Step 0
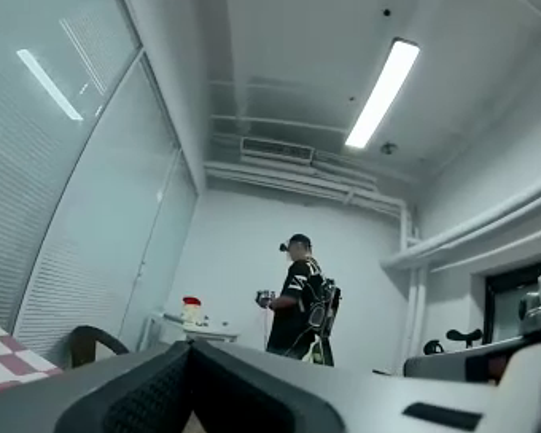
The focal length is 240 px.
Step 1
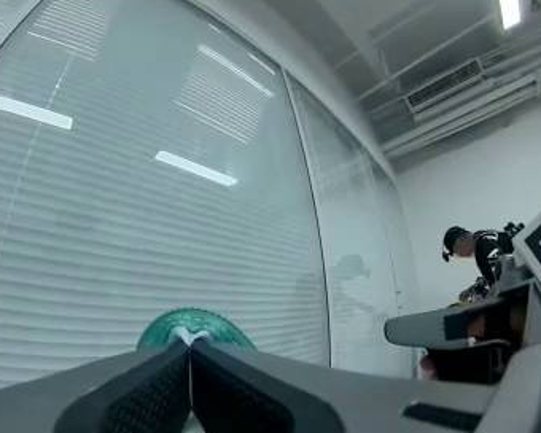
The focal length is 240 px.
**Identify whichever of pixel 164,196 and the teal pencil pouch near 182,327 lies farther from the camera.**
pixel 164,196

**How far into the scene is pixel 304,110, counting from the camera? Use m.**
1.27

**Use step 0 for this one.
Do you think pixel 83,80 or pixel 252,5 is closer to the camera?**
pixel 83,80

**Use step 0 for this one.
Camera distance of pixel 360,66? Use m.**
2.25

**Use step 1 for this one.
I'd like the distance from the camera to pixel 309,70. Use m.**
1.64

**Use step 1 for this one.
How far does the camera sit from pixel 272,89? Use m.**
1.06

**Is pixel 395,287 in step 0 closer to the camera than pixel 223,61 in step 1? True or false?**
False.

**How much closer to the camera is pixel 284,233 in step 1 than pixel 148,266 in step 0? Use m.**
1.07

